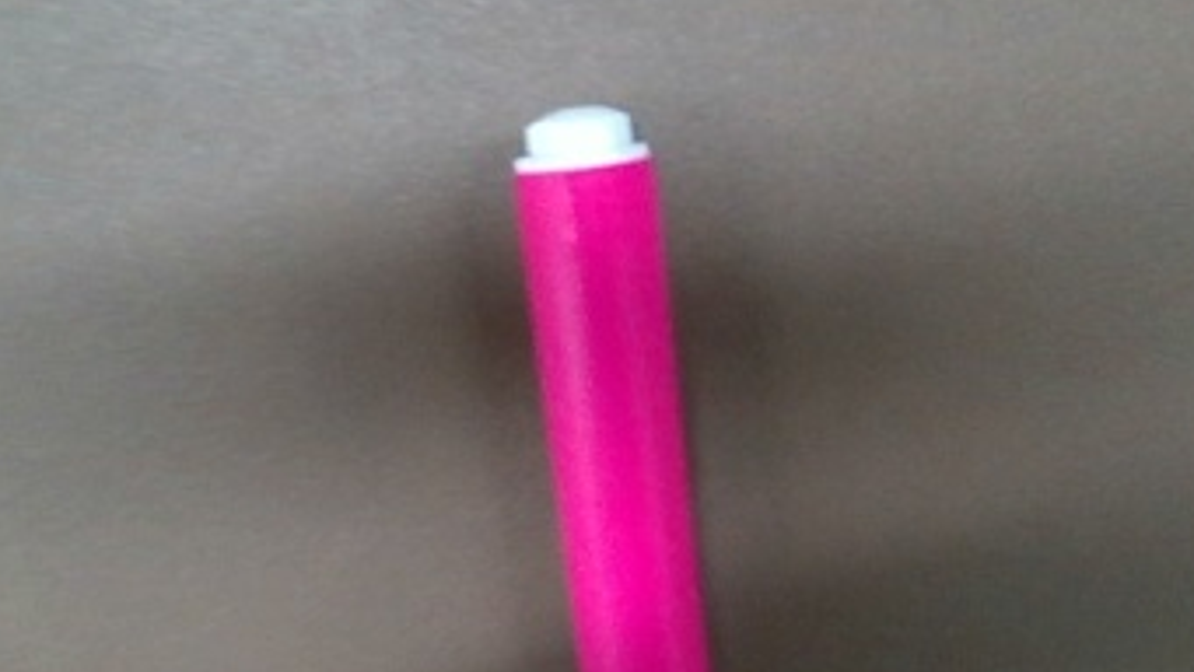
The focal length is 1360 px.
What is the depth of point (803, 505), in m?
0.165
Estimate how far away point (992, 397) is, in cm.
16.3
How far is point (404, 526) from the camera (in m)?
0.164
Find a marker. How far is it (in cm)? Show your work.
Location: (593, 243)
Opposite edges: (579, 647), (701, 632)
Apparent size = √((701 - 579)² + (647 - 632)²) = 123 px
Physical size ≈ 1.4 cm
Depth = focal length · physical size / apparent size = 1360 · 1.4 / 123 = 15.5 cm
